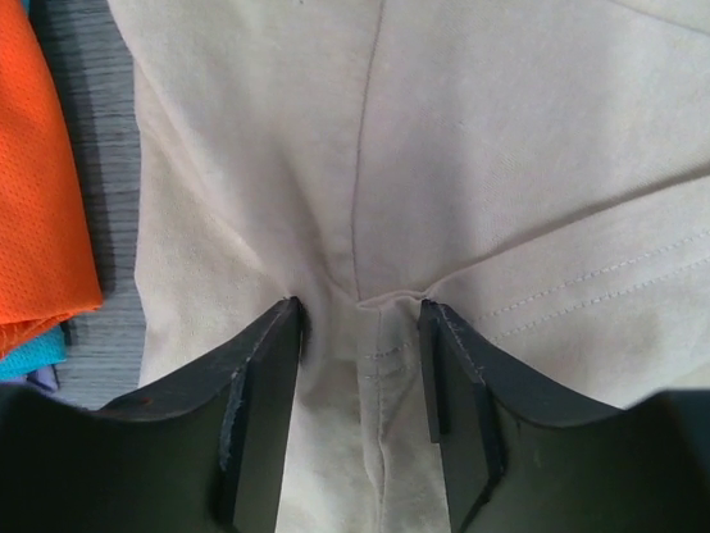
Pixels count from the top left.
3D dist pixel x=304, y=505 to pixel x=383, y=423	4 centimetres.
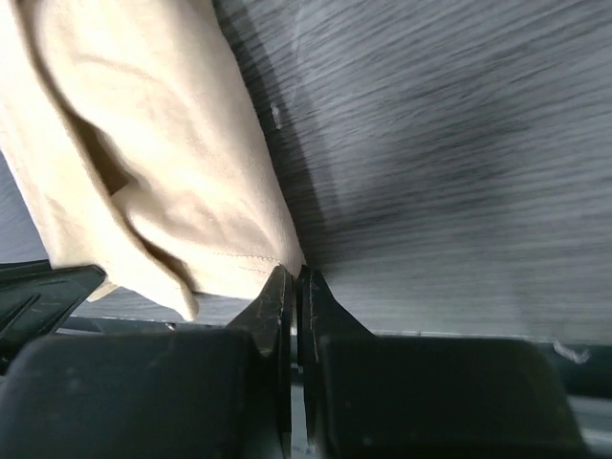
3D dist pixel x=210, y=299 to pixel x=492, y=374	19 centimetres.
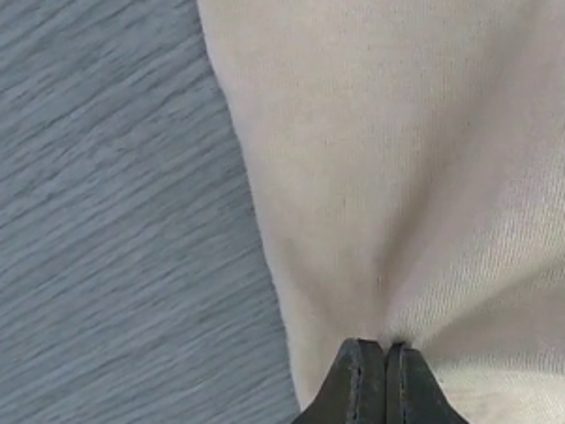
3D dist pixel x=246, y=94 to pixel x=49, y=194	5 centimetres.
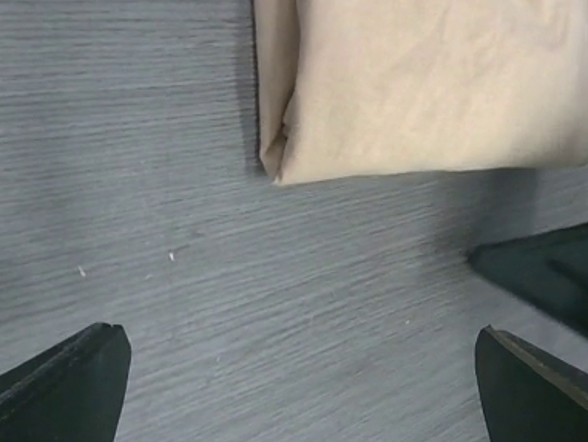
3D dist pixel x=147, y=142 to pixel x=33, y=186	4 centimetres.
